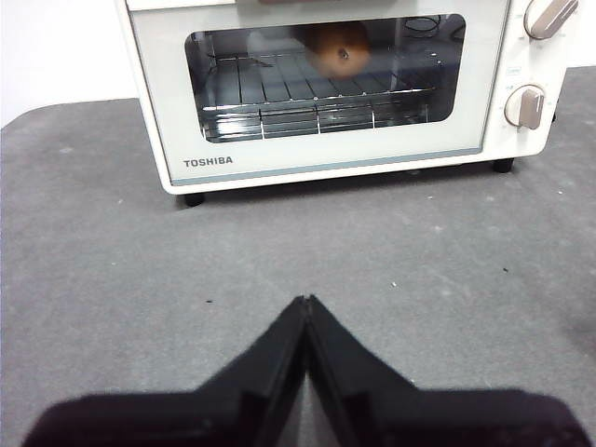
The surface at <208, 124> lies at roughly 0.35 meters from the camera.
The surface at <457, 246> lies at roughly 0.34 meters from the camera.
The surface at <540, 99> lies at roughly 0.36 meters from the camera.
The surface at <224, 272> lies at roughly 0.32 meters from the camera.
